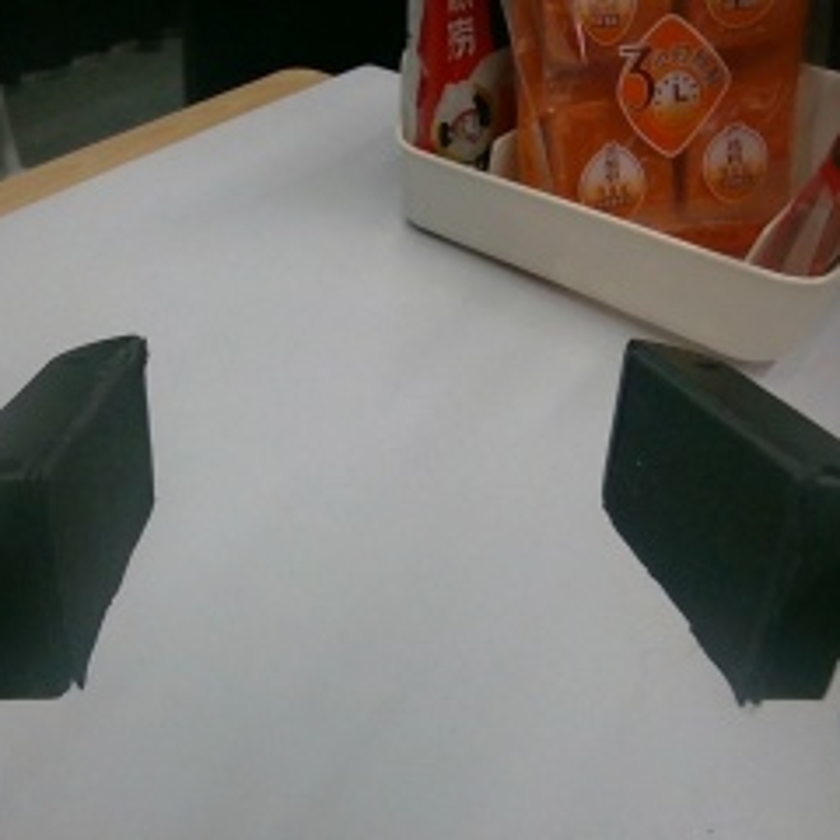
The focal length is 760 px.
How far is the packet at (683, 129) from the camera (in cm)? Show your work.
True size ~ 13.6 cm
Opposite edges: (519, 129), (792, 129)
Size in pixels = 792 - 519 = 273 px
Depth = focal length * true size / size in pixels = 760 * 13.6 / 273 = 37.9 cm
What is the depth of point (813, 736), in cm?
22.6
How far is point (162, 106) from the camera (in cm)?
217.8
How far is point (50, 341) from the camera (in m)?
0.35
